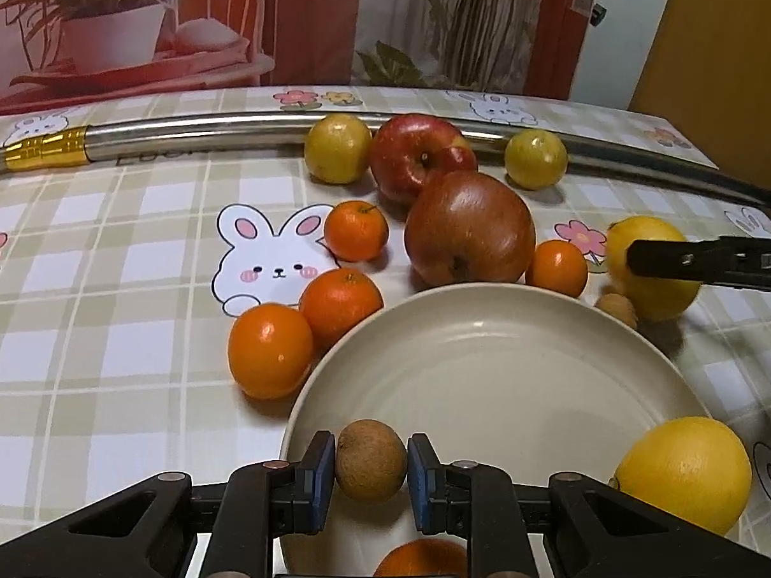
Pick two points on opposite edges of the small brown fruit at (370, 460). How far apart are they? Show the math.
Physical span ≈ 2.5 cm
Edge pixels: (370, 420), (370, 503)
Span in the image = 503 - 420 = 83 px
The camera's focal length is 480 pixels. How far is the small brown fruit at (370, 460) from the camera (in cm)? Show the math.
Depth = focal length * physical span / span in the image = 480 * 2.5 / 83 = 14.5 cm
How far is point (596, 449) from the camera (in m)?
0.19
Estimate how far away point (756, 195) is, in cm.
39.9
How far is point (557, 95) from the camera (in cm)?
72.7
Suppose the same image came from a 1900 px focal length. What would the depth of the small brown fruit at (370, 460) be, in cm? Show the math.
Depth = focal length * physical span / span in the image = 1900 * 2.5 / 83 = 57.2 cm
